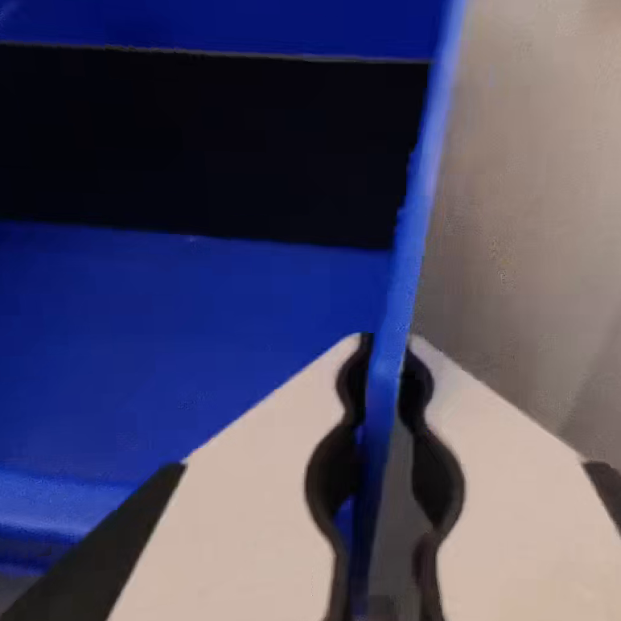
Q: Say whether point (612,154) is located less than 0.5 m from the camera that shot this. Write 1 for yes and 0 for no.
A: 1
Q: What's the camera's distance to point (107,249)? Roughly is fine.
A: About 28 cm.
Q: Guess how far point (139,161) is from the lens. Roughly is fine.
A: Roughly 25 cm from the viewpoint.
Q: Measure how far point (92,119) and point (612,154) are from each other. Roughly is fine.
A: About 21 cm apart.
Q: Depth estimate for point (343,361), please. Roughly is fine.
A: Looks like 12 cm.
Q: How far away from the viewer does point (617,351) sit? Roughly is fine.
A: Somewhere near 21 cm.
